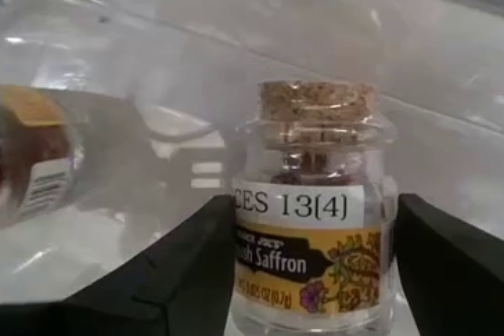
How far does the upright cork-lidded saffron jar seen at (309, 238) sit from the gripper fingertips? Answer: Approx. 1.8 cm.
